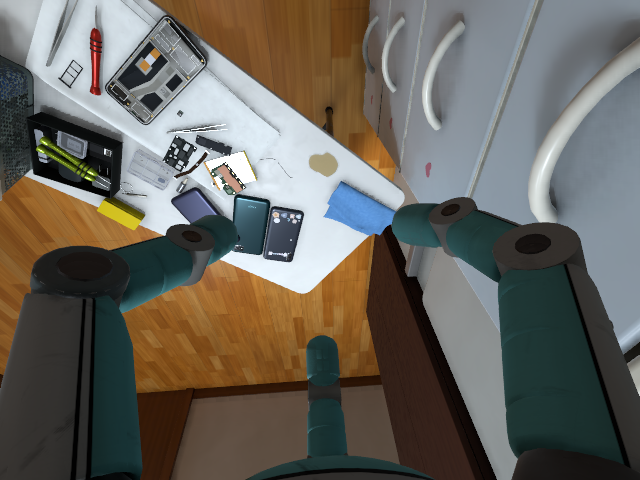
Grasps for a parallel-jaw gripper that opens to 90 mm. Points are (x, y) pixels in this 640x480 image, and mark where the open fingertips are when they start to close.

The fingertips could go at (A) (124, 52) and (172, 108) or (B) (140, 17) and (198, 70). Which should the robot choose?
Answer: A

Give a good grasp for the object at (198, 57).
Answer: [[126, 50], [183, 97]]

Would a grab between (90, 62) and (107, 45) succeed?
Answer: No

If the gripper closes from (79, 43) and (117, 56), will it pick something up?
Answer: Yes

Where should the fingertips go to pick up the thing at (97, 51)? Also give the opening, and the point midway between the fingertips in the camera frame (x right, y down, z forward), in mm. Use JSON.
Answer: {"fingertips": [[85, 48], [111, 60]], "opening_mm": 34, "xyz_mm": [-329, -275, 415]}

